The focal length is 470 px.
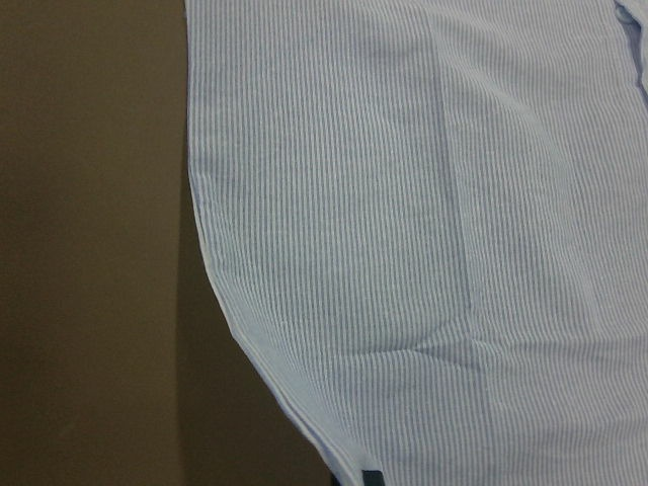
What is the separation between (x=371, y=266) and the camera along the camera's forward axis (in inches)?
8.87

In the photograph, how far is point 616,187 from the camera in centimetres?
26.4

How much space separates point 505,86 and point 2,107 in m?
0.256

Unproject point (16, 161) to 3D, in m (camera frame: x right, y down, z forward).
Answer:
(-0.137, -0.038, 0.209)

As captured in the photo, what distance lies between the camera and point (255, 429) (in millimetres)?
199

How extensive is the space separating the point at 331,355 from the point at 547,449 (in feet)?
0.359

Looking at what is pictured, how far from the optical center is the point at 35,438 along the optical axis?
18.3 cm

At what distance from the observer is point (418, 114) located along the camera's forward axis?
251 mm

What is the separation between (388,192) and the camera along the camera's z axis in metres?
0.238

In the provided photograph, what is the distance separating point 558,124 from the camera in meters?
0.267

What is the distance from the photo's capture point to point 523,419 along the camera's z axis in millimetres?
218

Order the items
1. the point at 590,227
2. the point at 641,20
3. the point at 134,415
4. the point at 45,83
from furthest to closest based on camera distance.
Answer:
the point at 641,20 > the point at 590,227 > the point at 45,83 > the point at 134,415

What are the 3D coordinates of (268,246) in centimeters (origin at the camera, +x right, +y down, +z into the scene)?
(-2.6, 0.0, 22.0)

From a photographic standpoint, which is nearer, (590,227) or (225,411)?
(225,411)

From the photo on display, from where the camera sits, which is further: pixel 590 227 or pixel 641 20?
pixel 641 20

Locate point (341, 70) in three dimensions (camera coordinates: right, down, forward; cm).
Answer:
(0.9, -9.3, 25.0)

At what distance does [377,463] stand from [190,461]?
0.252ft

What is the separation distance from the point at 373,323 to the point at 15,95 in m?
0.196

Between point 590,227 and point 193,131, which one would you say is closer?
point 193,131

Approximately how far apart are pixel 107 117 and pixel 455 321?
0.191 metres

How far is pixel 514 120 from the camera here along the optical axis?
0.261 m

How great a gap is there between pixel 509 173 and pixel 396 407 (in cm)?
13.6

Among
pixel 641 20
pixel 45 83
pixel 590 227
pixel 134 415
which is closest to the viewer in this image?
pixel 134 415
